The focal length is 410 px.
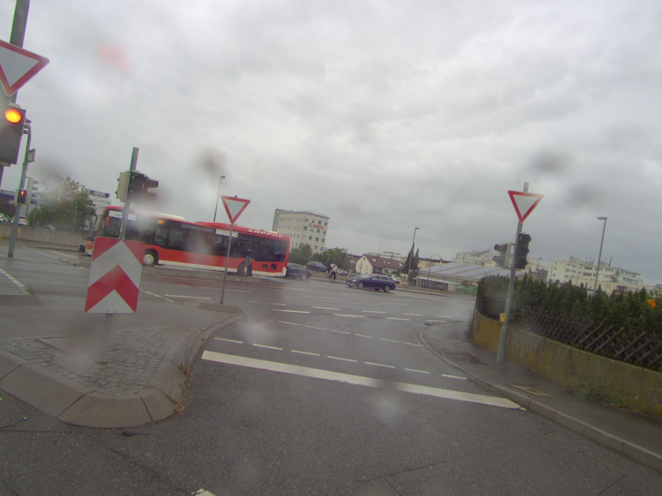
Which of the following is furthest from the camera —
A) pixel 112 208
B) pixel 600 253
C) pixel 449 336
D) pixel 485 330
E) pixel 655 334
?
pixel 600 253

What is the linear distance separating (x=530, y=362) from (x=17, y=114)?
1066cm

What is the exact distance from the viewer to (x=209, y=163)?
11088 mm

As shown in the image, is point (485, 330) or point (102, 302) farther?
point (485, 330)

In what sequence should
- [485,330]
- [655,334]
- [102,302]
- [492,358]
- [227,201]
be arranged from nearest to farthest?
[655,334]
[102,302]
[492,358]
[227,201]
[485,330]

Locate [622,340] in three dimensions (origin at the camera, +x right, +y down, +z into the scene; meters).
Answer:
(5.07, 1.55, 7.02)

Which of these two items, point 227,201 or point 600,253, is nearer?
point 227,201

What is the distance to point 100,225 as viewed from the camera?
69.9 feet

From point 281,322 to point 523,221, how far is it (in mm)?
6514

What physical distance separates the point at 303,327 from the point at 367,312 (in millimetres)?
8045

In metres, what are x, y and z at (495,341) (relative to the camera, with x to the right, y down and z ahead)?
(4.60, 2.51, 11.33)

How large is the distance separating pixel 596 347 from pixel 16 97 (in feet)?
35.0

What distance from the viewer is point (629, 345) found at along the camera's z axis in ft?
23.2

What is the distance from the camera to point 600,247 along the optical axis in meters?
29.5

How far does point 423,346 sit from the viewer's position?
1093cm

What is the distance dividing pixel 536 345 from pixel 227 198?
8.50 meters

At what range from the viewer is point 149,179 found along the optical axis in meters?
8.69

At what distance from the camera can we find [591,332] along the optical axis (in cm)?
799

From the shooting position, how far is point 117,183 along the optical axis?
8377 mm

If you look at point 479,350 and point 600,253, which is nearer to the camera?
point 479,350

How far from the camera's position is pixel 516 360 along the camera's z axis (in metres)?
9.92

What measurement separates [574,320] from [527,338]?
1.67 meters

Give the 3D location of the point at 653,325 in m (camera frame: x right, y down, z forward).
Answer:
(5.49, 1.28, 6.88)
